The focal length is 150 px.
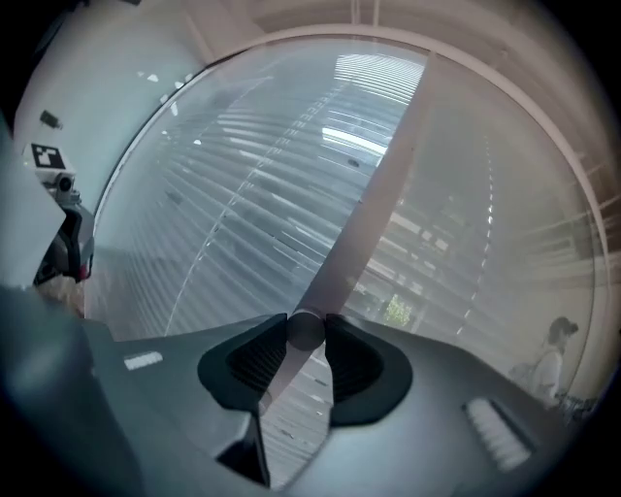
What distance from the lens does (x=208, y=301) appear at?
0.171 m

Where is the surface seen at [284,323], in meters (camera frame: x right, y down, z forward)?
(-0.015, 0.054, 0.093)

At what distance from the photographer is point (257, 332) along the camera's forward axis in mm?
70

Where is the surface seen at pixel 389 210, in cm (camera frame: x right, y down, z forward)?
(7.1, -3.0, 11.5)

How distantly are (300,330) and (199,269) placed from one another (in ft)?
0.576

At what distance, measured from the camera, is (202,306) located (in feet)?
0.558

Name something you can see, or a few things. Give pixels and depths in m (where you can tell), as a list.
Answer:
- small round knob (305, 328): 0.094 m
- frame post (389, 175)

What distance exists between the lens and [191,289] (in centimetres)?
17.7

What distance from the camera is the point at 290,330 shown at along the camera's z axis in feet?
0.310

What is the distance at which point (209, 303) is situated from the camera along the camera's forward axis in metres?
0.170

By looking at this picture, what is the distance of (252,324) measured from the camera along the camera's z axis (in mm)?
76

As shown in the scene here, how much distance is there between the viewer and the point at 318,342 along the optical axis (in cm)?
9.3
